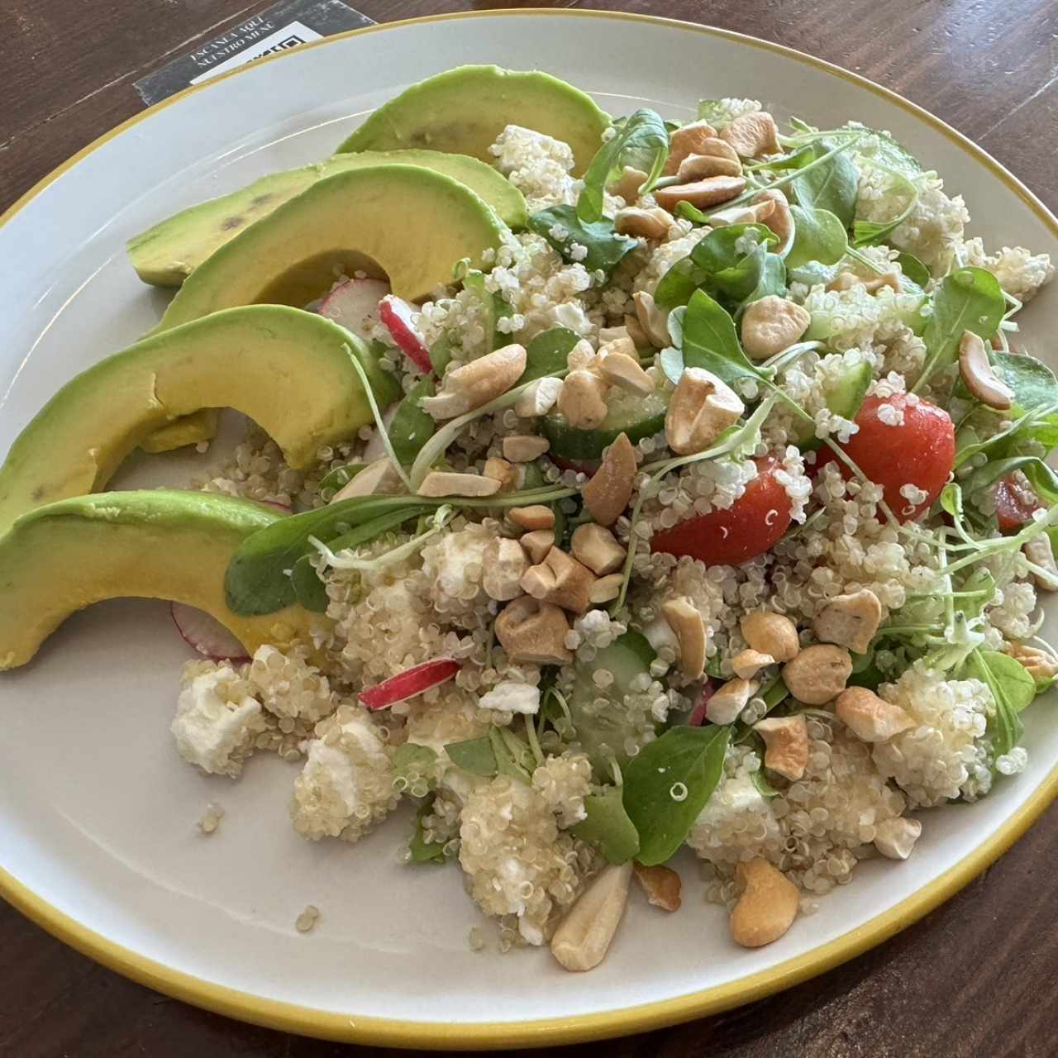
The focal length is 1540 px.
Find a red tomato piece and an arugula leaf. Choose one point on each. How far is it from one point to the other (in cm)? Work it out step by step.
Red tomato piece: pixel (733, 524), depth ≈ 28.8 cm
Arugula leaf: pixel (668, 775), depth ≈ 28.4 cm
Offset across the image ≈ 4.8 cm
Depth offset = 28.8 - 28.4 = 0.4 cm
Total distance = sqrt(offset across the image^2 + depth offset^2) = sqrt(4.8^2 + 0.4^2) = 4.8 cm
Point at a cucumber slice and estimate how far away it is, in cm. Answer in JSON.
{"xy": [612, 702], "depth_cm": 29.0}
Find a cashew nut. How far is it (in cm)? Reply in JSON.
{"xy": [477, 382], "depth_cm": 29.9}
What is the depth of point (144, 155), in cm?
40.3
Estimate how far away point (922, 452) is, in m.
0.302
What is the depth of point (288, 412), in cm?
32.7
